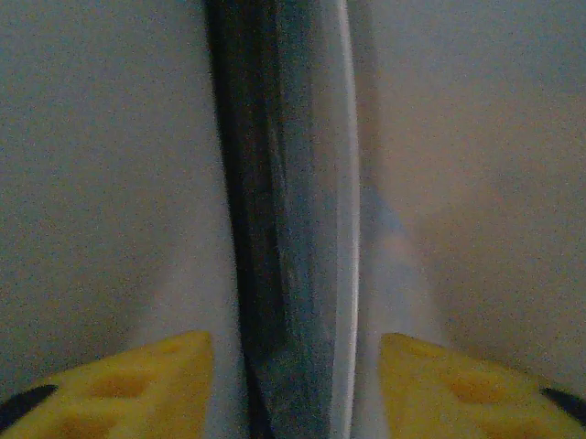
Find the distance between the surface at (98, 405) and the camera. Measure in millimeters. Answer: about 59 millimeters
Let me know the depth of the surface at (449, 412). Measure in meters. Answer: about 0.06 meters
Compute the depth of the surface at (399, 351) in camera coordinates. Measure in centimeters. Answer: about 8 centimeters
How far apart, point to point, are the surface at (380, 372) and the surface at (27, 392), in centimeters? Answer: about 8 centimeters
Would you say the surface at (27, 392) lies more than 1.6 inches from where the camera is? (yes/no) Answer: yes
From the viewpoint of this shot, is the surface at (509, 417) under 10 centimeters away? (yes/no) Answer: yes
